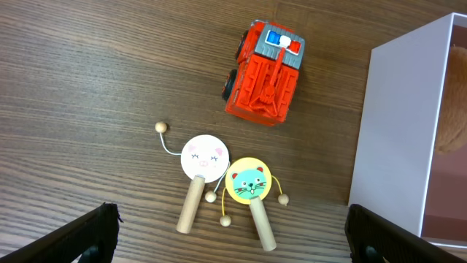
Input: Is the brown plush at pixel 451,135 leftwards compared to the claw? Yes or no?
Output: no
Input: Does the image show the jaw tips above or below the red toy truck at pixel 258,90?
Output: below
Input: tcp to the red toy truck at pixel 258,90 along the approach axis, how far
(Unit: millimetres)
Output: 121
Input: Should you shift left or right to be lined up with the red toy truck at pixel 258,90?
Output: right
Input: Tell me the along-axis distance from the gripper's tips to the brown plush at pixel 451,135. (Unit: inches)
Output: 7.6
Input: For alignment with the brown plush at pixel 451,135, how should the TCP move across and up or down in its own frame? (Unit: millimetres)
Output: right by 275; down by 62
